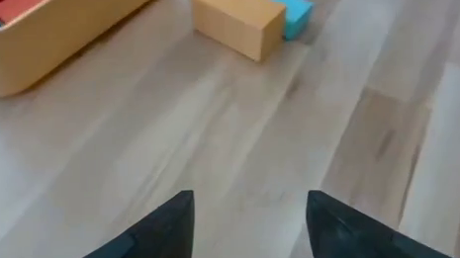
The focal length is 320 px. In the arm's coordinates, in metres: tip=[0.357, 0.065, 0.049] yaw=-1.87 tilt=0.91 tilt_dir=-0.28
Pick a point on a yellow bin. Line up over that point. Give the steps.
Yellow bin: pixel (54, 30)
Spot straight below the gripper: (249, 253)
Offset right in the picture ≈ -0.117 m
Offset up in the picture ≈ 0.127 m
Picture right, in the arm's axes = (cos(yaw), sin(yaw)) = (cos(-1.87), sin(-1.87)) = (-0.295, -0.956)
Picture up, in the arm's axes = (-sin(yaw), cos(yaw)) = (0.956, -0.295)
Move = offset right × picture right + offset up × picture up = -0.117 × (-0.295, -0.956) + 0.127 × (0.956, -0.295) = (0.156, 0.074) m
Target = tip + move = (0.357, 0.065) + (0.156, 0.074) = (0.513, 0.139) m
Length of the move = √(0.156² + 0.074²) = 0.173 m
Already lined up (within 0.02 m)? 0.173 ≥ 0.02, so no
